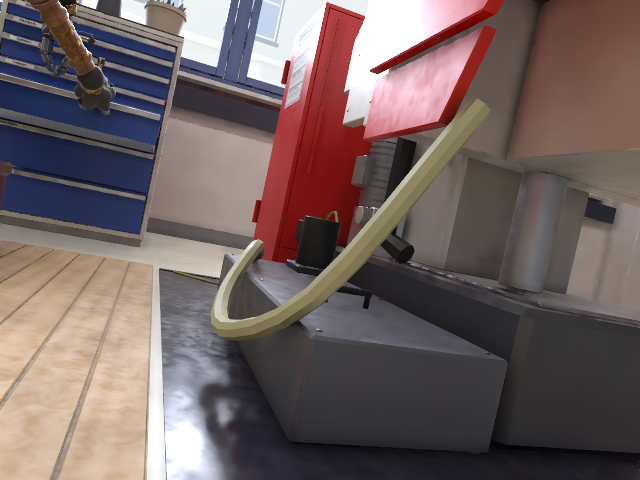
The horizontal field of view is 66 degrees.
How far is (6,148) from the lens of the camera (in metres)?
2.166

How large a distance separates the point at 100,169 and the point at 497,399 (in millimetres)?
2087

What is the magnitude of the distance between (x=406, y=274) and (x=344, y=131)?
64.9cm

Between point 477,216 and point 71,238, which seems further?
point 71,238

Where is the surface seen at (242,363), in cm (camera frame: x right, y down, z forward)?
(-15.1, 24.0, 95.8)

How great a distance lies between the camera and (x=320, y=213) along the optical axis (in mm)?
1620

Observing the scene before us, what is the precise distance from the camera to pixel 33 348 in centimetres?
80.3

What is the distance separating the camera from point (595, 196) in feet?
14.312

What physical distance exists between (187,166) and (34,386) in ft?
9.218

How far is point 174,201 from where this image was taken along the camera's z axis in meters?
3.338

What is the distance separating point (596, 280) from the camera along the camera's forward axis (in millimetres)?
4594

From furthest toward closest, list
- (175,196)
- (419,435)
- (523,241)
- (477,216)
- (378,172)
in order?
(175,196)
(378,172)
(477,216)
(523,241)
(419,435)

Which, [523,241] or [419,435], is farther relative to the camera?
[523,241]

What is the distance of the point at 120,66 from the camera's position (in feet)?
7.366

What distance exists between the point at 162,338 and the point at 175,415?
0.359 meters

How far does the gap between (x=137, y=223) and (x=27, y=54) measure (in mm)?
862

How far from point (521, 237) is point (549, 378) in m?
0.405

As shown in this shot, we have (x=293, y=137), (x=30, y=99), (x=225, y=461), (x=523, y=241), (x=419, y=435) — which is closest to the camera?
(x=225, y=461)

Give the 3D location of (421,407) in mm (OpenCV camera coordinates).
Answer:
(148, 244, 718)

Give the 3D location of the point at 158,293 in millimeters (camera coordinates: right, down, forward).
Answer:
(-475, 157, 1449)

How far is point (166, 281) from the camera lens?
1.643 meters

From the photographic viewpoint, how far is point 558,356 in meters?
0.804

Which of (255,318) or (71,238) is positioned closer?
(255,318)
